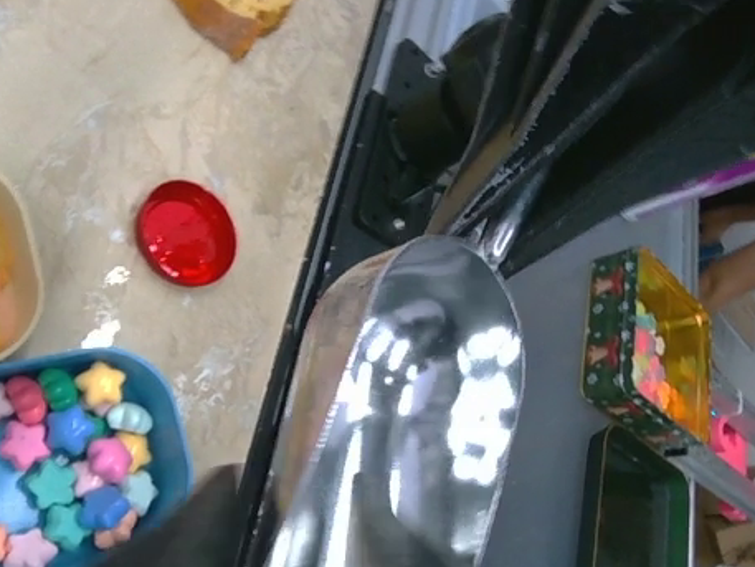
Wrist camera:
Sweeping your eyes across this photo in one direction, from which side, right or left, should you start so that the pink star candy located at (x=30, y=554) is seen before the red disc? left
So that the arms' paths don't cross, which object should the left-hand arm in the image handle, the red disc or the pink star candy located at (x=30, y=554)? the pink star candy
